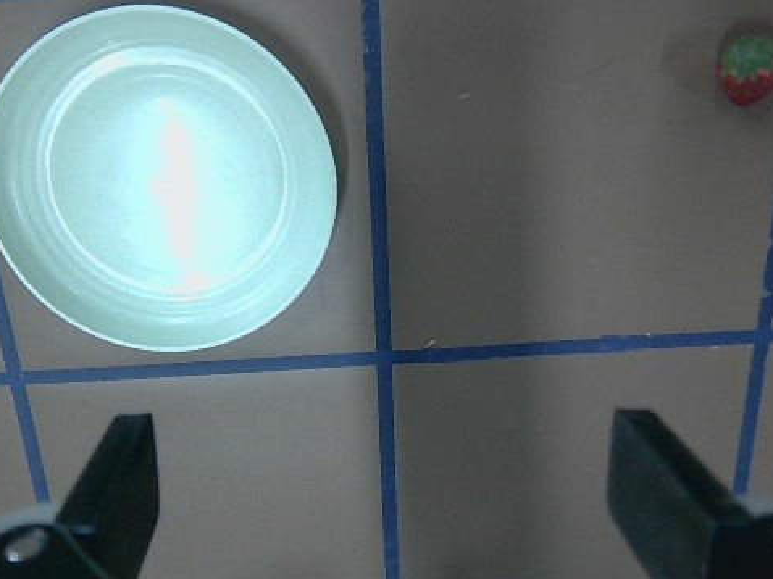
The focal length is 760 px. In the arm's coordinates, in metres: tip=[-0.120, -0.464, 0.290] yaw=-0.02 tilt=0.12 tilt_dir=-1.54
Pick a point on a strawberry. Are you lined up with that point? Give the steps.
Strawberry: pixel (751, 68)
Going straight down, the gripper lands at: (354, 148)
Gap right in the picture: about 0.206 m
Gap up in the picture: about 0.043 m
Picture right, in the arm's axes = (cos(yaw), sin(yaw)) = (cos(-0.02), sin(-0.02)) = (1.000, -0.020)
Picture up, in the arm's axes = (-sin(yaw), cos(yaw)) = (0.020, 1.000)
Move = gap right * picture right + gap up * picture up = 0.206 * (1.000, -0.020) + 0.043 * (0.020, 1.000) = (0.207, 0.039) m
Goal = tip + move = (-0.120, -0.464) + (0.207, 0.039) = (0.087, -0.425) m
Length of the move = sqrt(0.207^2 + 0.039^2) = 0.211 m
Lined up (within 0.02 m)? 0.211 >= 0.02, so no
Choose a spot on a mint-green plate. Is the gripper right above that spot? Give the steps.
Mint-green plate: pixel (158, 173)
Going straight down, the gripper lands at: (354, 148)
Gap right in the picture: about -0.112 m
Gap up in the picture: about -0.011 m
Picture right, in the arm's axes = (cos(yaw), sin(yaw)) = (cos(-0.02), sin(-0.02)) = (1.000, -0.020)
Picture up, in the arm's axes = (-sin(yaw), cos(yaw)) = (0.020, 1.000)
Move = gap right * picture right + gap up * picture up = -0.112 * (1.000, -0.020) + (-0.011) * (0.020, 1.000) = (-0.112, -0.009) m
Goal = tip + move = (-0.120, -0.464) + (-0.112, -0.009) = (-0.232, -0.473) m
Length of the move = sqrt((-0.112)^2 + (-0.009)^2) = 0.112 m
Lined up (within 0.02 m)? 0.112 >= 0.02, so no
